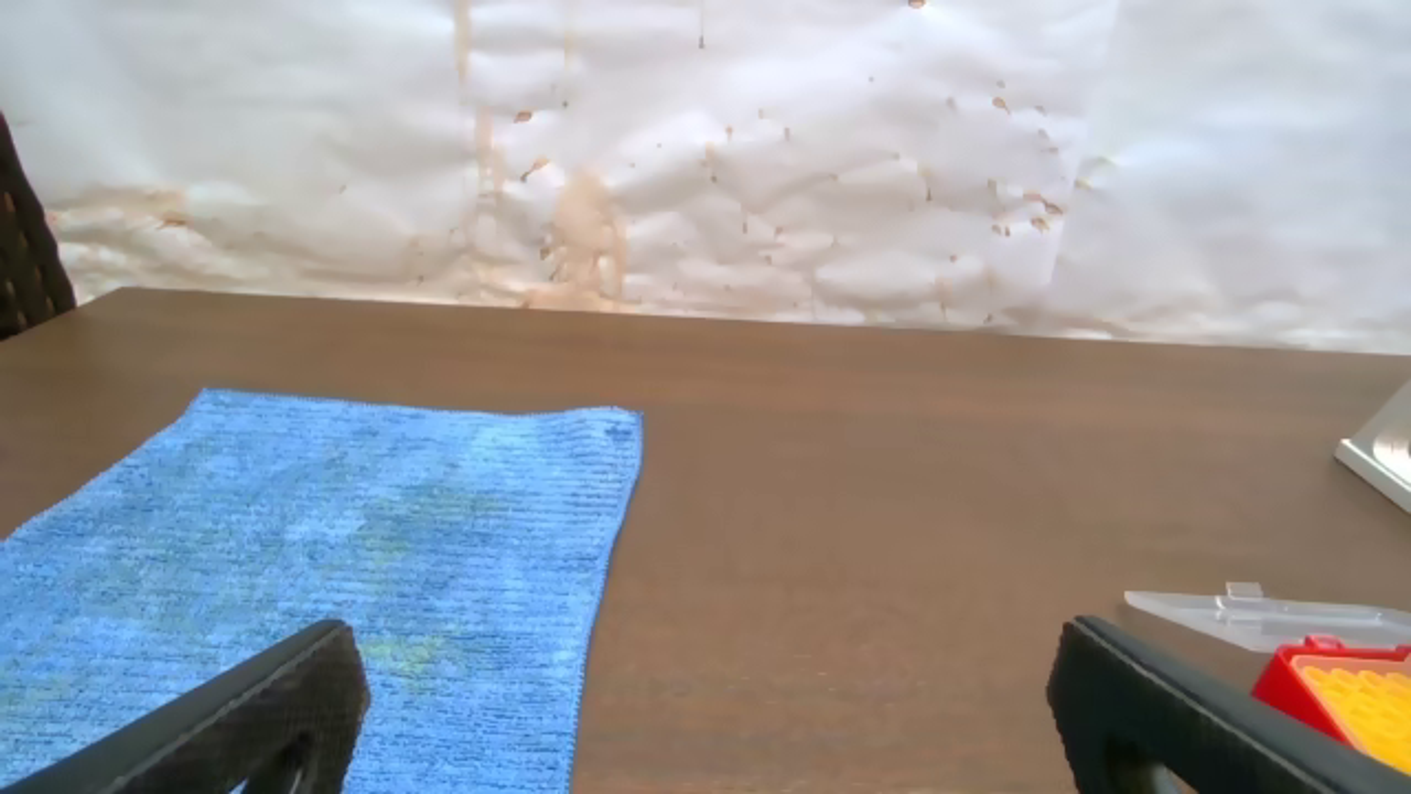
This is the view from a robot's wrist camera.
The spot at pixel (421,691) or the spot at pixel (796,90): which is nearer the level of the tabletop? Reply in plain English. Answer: The spot at pixel (421,691) is lower.
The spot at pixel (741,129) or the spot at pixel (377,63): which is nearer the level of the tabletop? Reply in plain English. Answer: The spot at pixel (741,129) is lower.
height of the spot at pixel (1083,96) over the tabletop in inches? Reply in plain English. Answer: It's 7.4 in up.
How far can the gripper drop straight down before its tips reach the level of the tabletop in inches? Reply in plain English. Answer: The tips are 6.7 in up.
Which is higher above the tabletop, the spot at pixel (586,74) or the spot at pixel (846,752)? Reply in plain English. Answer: It's the spot at pixel (586,74).
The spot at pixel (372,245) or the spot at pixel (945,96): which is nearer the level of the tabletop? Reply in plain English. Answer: The spot at pixel (372,245) is lower.
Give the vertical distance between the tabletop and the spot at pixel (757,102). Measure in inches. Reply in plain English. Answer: Its height is 6.8 in.
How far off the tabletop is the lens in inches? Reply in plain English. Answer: The camera is at 9.8 in.
